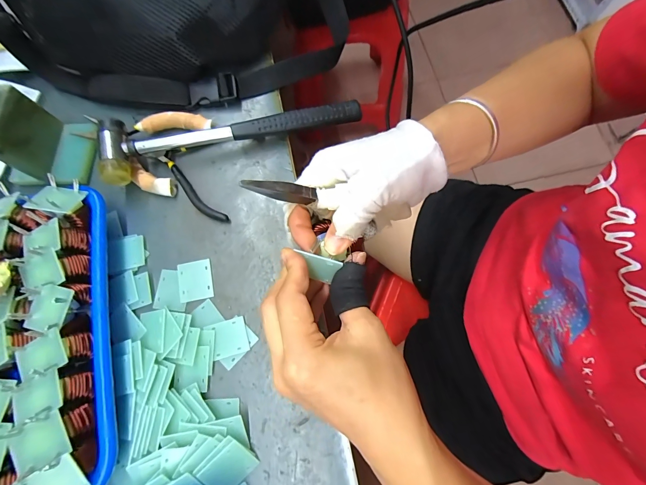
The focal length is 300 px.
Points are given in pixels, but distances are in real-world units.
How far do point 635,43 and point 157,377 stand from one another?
1.377 feet

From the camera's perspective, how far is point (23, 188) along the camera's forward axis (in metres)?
0.32

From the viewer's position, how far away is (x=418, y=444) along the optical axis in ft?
0.53

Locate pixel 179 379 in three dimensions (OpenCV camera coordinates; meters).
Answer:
(-0.117, 0.112, 0.248)

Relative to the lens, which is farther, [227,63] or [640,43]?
[227,63]

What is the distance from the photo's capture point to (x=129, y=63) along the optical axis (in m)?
0.30

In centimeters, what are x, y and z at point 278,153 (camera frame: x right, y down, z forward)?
(-4.5, -8.9, 30.4)

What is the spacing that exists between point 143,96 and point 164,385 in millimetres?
282

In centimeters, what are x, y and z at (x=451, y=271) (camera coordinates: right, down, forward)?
(17.2, 3.8, 40.4)

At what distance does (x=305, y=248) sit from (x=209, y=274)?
0.11 m

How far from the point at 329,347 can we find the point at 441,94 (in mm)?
1404

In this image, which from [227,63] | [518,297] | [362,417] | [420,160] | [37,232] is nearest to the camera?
[362,417]

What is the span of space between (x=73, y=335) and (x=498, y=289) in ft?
1.24

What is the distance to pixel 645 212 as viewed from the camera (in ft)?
0.60

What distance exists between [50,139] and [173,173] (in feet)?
0.43

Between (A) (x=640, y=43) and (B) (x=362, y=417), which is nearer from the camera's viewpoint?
(B) (x=362, y=417)

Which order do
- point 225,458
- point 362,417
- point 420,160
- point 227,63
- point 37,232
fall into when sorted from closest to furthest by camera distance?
point 362,417, point 420,160, point 225,458, point 37,232, point 227,63

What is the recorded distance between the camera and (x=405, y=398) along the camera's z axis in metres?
0.17

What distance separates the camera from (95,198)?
27.2 cm

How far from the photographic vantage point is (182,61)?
0.984 ft

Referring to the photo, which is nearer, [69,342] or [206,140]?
[69,342]

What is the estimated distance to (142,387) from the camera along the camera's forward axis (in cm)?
23.7

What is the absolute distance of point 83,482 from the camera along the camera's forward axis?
19.9 cm
